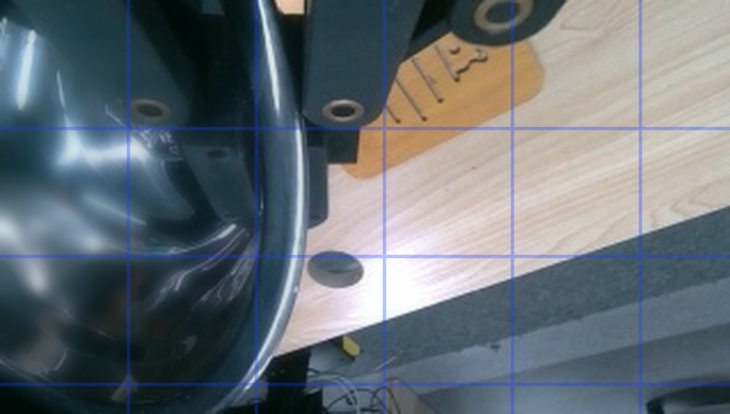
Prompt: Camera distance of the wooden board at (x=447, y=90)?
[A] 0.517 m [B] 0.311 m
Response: B

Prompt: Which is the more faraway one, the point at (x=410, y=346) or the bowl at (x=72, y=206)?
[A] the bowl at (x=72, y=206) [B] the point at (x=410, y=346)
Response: B

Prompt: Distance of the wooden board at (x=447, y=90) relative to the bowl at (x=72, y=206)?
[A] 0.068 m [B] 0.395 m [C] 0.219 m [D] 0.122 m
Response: C

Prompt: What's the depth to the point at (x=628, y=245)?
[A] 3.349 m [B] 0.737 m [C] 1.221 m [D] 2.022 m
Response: C

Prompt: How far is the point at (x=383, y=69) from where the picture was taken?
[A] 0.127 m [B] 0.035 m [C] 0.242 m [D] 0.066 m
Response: D

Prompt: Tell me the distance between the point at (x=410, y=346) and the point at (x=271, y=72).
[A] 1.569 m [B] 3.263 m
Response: A

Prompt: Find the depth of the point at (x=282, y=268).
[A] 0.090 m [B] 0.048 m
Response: A

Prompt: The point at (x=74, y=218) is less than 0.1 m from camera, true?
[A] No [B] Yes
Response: A

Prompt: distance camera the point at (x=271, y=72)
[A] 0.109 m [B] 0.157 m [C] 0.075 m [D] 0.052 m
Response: C

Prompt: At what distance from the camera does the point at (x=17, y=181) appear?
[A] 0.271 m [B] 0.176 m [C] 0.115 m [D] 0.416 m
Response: B

